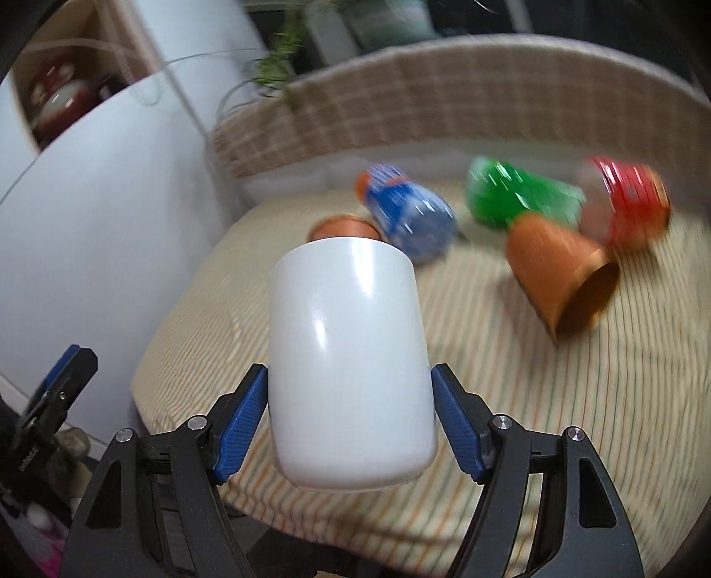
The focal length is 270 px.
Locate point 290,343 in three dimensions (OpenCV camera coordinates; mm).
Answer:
(-22, 18, 99)

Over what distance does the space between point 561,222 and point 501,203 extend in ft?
0.203

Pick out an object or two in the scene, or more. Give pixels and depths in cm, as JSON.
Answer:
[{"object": "striped cushion", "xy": [533, 400], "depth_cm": 14.2}, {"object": "plain white cup", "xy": [349, 355], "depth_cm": 9.1}]

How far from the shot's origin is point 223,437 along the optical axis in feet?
0.220

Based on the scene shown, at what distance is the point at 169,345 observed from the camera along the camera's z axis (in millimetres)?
326

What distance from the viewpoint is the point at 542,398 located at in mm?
140

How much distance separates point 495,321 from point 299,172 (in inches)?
16.49

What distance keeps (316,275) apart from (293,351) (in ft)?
0.098

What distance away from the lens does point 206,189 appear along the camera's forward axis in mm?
492

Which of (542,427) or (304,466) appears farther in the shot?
(542,427)

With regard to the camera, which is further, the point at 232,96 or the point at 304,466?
the point at 232,96

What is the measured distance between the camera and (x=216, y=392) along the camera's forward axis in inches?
9.44

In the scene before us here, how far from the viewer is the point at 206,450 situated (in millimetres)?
62

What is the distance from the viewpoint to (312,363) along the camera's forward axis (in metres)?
0.092

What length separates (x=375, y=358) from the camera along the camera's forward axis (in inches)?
3.62

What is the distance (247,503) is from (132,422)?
16.59 inches

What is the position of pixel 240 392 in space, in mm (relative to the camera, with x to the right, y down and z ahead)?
(-40, 36, 90)

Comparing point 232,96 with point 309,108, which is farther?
point 232,96
